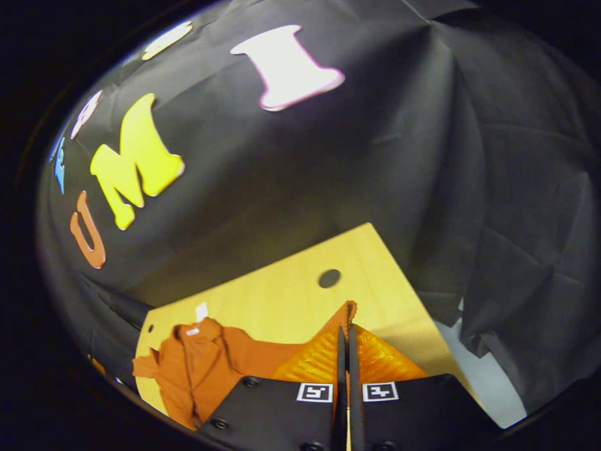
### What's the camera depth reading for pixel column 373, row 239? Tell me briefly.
I'd estimate 46.1 centimeters.

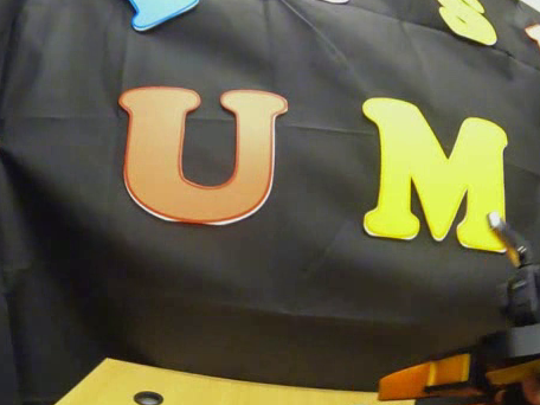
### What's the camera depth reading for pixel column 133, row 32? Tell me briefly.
I'd estimate 71.6 centimeters.

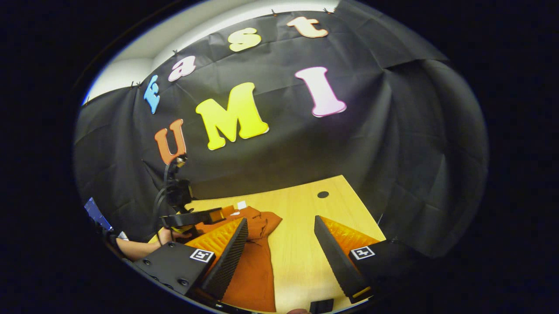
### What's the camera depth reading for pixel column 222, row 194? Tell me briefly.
I'd estimate 83.8 centimeters.

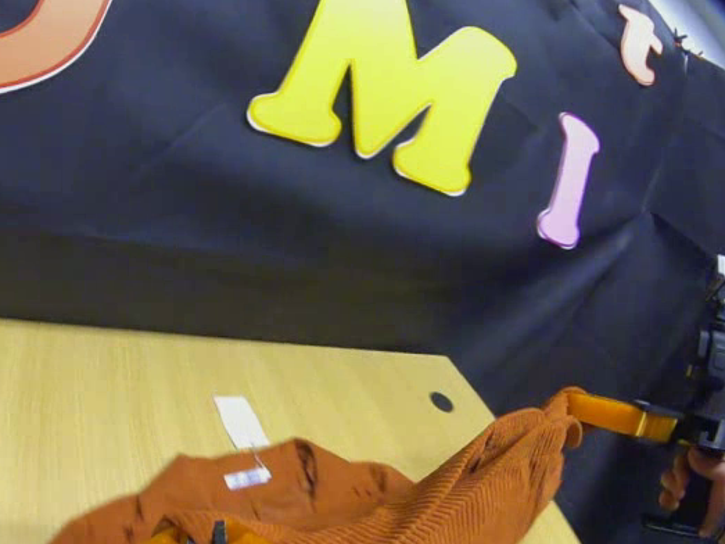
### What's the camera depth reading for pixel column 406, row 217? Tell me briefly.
I'd estimate 65.7 centimeters.

